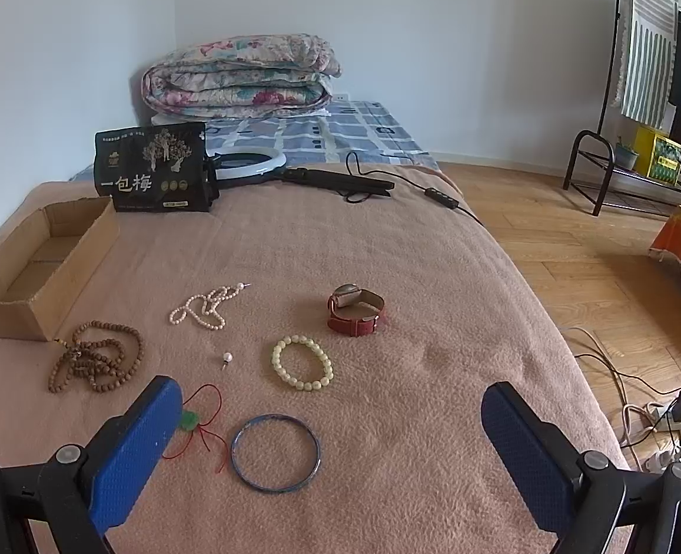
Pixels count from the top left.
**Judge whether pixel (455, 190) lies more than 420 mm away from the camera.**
yes

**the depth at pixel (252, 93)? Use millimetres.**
1179

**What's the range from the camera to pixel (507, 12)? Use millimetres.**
1363

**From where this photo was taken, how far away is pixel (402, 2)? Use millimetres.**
1361

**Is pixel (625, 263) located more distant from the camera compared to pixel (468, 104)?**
no

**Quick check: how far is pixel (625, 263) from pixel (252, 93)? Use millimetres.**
1611

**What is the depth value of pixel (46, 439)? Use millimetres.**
224

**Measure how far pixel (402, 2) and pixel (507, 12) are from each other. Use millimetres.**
577

